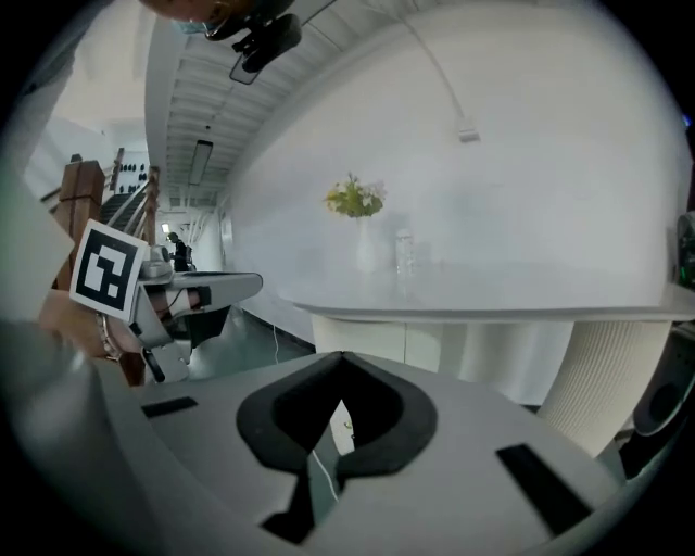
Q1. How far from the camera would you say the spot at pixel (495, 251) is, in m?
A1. 0.533 m.

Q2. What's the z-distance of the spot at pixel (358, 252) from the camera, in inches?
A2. Estimated at 23.2 in.

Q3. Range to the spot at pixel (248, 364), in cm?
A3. It's 123.4 cm away.

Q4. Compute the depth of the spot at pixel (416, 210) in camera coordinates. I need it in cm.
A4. 71.6 cm from the camera.

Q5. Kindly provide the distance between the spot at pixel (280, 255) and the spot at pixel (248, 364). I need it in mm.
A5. It comes to 1043 mm.

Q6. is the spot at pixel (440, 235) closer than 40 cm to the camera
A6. No

